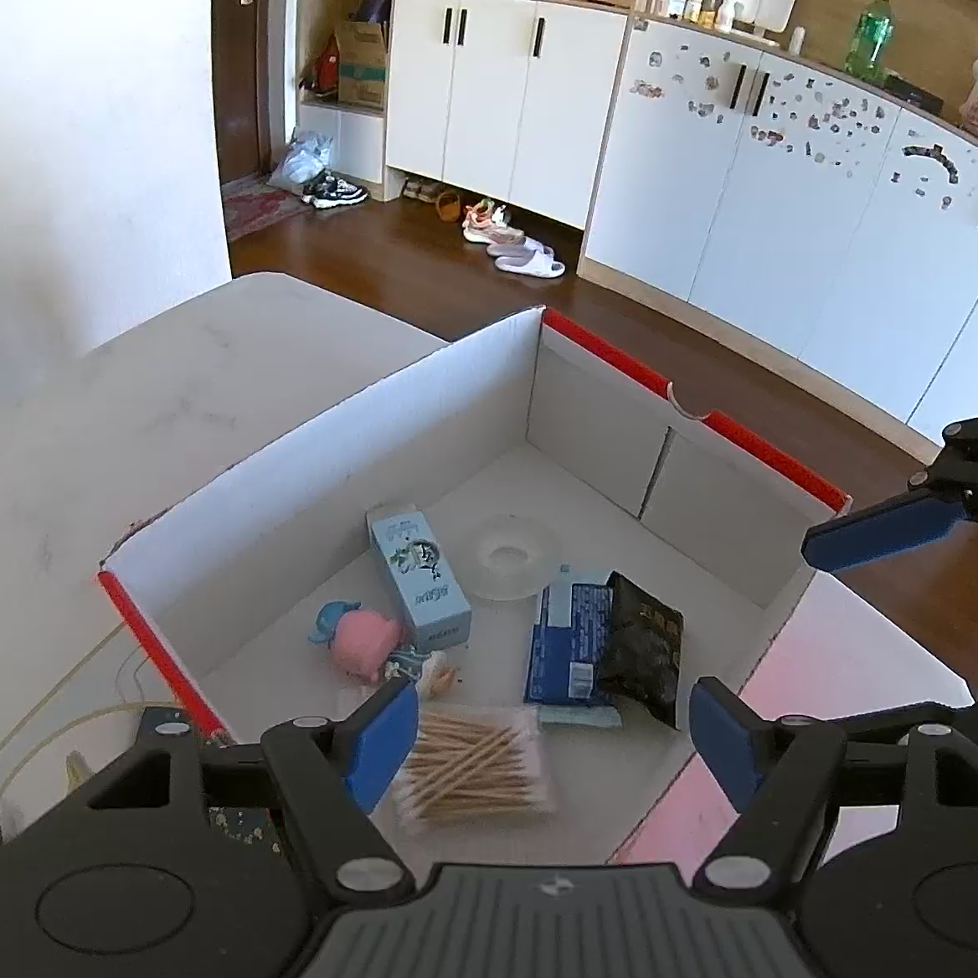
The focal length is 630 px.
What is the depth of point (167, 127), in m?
0.68
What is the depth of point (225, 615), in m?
0.27
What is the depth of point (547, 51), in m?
1.30
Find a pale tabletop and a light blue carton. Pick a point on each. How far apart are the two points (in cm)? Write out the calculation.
Pale tabletop: at (59, 450), depth ≈ 33.3 cm
Light blue carton: at (419, 577), depth ≈ 30.1 cm
Difference across the image ≈ 30.6 cm
Depth difference = 33.3 − 30.1 = 3.2 cm
Straight-line distance = √(difference across the image² + depth difference²) = √(30.6² + 3.2²) = 30.8 cm
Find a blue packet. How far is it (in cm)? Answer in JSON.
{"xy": [565, 642], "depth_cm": 31.4}
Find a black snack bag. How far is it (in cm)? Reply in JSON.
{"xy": [640, 651], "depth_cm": 29.7}
